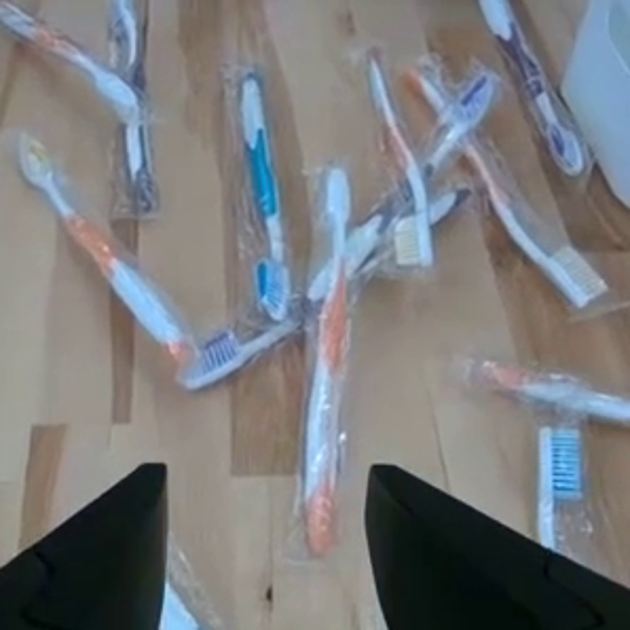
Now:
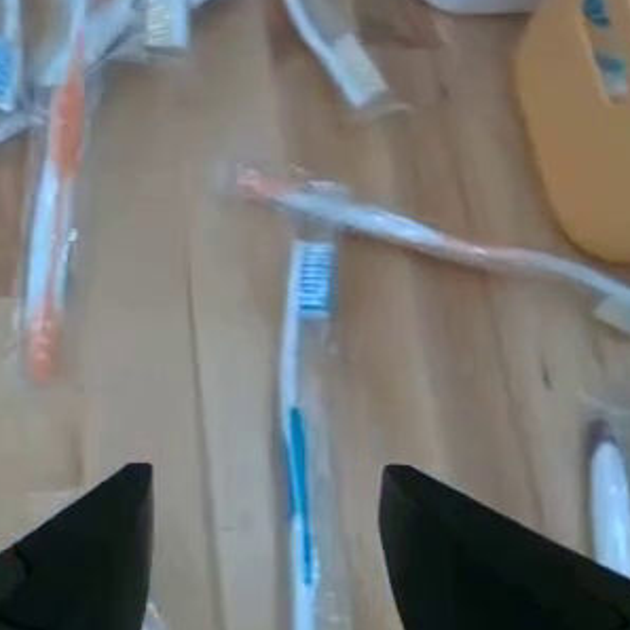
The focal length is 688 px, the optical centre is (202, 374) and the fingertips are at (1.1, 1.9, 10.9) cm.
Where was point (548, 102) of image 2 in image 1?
out of view
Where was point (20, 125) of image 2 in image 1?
[287, 331]
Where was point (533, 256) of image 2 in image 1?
out of view
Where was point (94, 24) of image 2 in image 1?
[350, 247]
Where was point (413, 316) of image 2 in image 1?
out of view
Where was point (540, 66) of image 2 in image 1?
out of view
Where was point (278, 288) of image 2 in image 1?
[529, 470]
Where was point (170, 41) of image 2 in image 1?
[419, 260]
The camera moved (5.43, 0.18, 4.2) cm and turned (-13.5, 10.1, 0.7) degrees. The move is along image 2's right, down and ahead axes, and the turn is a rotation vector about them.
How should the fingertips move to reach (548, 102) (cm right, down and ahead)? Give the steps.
In image 1: out of view, so can't triangulate
Depth by eye ~ 27.8 cm
Right of the camera ~ 14.1 cm
Down from the camera ~ -11.1 cm
From the fingertips = (right, down, depth) - fingertips = (14.1, -11.1, 27.8) - (1.1, 1.9, 10.9) = (13.0, -13.0, 16.9) cm
Between the fingers? no
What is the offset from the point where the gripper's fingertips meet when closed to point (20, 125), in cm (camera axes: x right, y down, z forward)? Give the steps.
In image 1: (287, 331)
Lens distortion: small
With the camera's turn undone = (287, 331) rotated by (13.5, -10.1, -0.7) degrees = (164, 163)
Disparity in x = 164 - 20 = 144 px
Pixels from centre = 164 - 202 = -38 px
Depth = (focal length * move right - pixels from centre * move ahead) / disparity = (688 * 5.43 - (-38) * 4.2) / 144 = (3735.84 - (-159.6)) / 144 = 3895.44 / 144 = 27.1 cm
Right of the camera = (x - centre x) * depth / focal length = (20 - 202) * 27.1 / 688 = -7.2 cm
Down from the camera = (y - centre y) * depth / focal length = (125 - 374) * 27.1 / 688 = -9.8 cm
From the fingertips = (right, down, depth) - fingertips = (-7.2, -9.8, 27.1) - (1.1, 1.9, 10.9) = (-8.3, -11.7, 16.2) cm
Between the fingers? no
